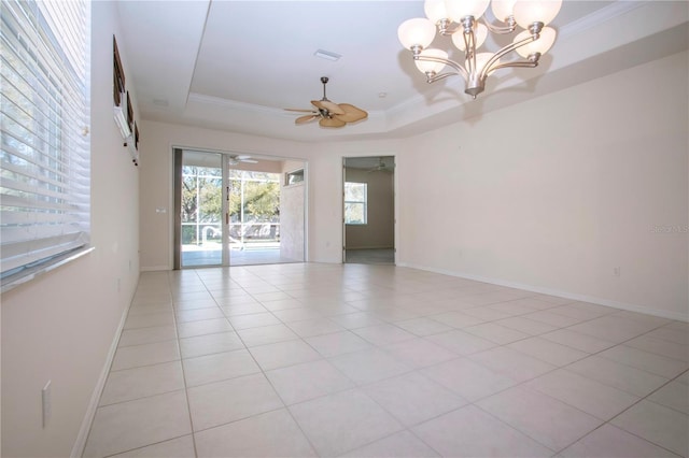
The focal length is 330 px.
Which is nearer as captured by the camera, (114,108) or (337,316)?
(114,108)

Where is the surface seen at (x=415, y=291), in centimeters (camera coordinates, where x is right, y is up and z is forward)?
(96, -86, 455)

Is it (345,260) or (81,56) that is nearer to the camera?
(81,56)

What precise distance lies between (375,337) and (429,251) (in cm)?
402

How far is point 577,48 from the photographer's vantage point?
3568 mm

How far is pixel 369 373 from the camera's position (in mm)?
2125

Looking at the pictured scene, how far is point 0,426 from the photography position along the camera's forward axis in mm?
788

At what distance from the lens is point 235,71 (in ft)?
15.5

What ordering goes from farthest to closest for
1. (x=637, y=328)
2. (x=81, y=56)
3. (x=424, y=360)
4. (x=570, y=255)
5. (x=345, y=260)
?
(x=345, y=260)
(x=570, y=255)
(x=637, y=328)
(x=424, y=360)
(x=81, y=56)

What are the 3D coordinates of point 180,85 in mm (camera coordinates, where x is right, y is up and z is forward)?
(-2204, 1929, 4492)

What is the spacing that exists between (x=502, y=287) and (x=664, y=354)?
241cm

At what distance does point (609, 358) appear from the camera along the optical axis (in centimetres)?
240

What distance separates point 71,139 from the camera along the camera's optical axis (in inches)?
60.0

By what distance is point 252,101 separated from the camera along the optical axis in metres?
5.95

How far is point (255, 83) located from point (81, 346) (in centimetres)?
456

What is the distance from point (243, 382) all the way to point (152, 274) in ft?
14.8

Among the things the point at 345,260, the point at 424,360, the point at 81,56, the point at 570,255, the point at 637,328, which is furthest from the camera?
the point at 345,260

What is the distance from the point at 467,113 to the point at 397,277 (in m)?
2.91

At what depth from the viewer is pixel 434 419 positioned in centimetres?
165

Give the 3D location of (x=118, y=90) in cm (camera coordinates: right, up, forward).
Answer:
(-187, 115, 278)

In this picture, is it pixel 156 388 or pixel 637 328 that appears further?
pixel 637 328

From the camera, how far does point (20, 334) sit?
35.9 inches

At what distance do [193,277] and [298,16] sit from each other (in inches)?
161
